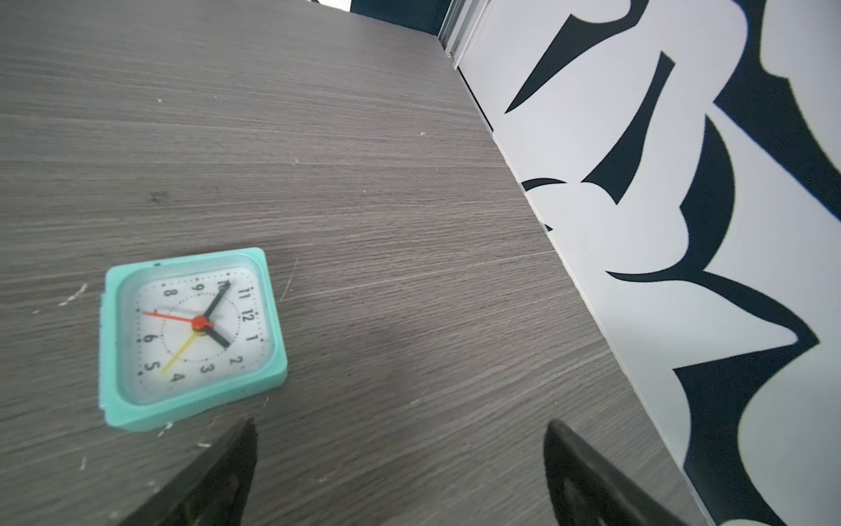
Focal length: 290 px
[request] Euclidean distance, fingertips → the mint clock at pixel column 191, row 336?
A: 7.5 inches
B: 3.8 inches
[reply] B
